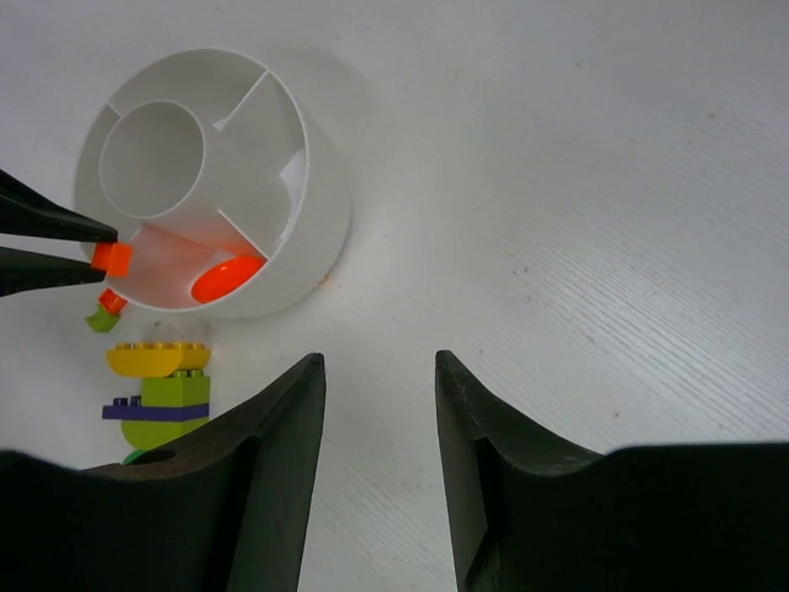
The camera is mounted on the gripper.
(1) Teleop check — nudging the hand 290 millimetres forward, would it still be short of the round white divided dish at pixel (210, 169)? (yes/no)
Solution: no
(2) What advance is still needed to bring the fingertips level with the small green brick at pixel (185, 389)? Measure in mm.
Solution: 83 millimetres from the fingertips.
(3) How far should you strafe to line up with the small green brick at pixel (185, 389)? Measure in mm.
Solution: 136 millimetres left or so.
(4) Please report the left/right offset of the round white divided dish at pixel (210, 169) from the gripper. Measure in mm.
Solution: Roughly 85 millimetres left for the round white divided dish at pixel (210, 169).
